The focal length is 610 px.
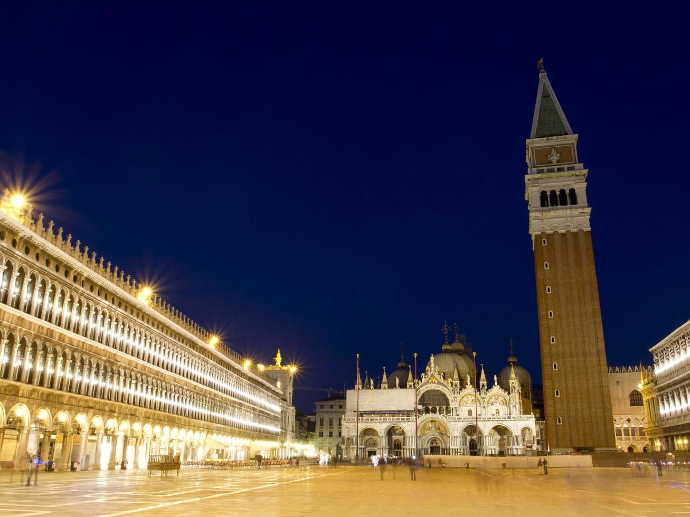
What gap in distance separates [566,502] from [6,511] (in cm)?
1740

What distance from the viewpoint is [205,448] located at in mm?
73028

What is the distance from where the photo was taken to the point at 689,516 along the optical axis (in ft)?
52.8

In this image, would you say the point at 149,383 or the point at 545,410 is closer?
the point at 149,383

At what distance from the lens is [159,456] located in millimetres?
45282

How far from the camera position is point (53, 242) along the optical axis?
136 ft

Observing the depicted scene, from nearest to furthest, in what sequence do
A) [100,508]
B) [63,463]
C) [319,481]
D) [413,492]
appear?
[100,508]
[413,492]
[319,481]
[63,463]

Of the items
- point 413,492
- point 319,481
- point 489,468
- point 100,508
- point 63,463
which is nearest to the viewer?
point 100,508

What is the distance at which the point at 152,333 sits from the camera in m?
59.8

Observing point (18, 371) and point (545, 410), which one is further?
point (545, 410)

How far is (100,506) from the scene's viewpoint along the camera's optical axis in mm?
17972

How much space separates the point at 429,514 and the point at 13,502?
12.5 metres

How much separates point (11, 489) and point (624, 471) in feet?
174

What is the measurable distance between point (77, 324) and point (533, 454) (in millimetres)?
59101

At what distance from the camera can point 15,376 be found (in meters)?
36.4

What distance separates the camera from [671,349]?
78.4 m

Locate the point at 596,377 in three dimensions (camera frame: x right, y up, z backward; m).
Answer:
(31.76, -15.01, -77.15)

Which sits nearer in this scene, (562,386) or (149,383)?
(149,383)

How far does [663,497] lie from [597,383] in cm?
5655

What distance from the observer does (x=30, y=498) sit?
2016cm

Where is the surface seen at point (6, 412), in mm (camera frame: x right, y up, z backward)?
(-19489, -8865, -35554)

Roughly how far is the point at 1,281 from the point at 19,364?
5.29m

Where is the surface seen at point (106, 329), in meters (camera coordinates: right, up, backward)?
(-19.20, -5.72, -49.61)
